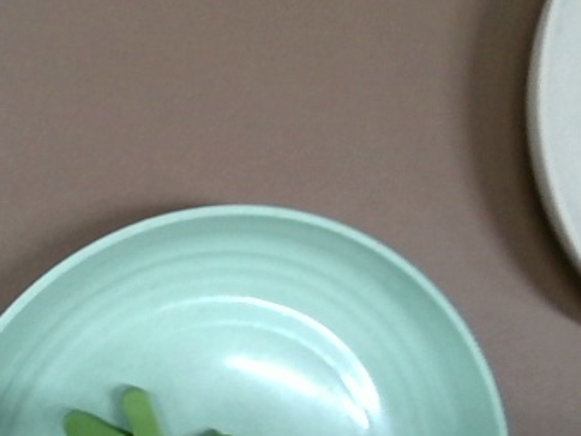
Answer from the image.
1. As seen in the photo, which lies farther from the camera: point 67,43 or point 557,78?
Seen from the camera, of point 67,43 and point 557,78 the further one is point 557,78.
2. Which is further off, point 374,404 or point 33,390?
As for point 374,404 and point 33,390, the farther away is point 374,404.
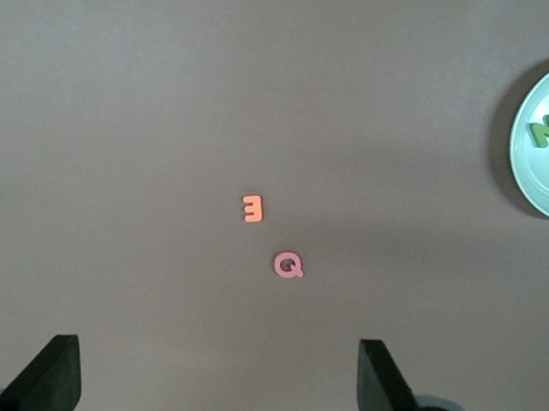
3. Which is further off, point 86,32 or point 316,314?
As for point 86,32 and point 316,314, the farther away is point 316,314.
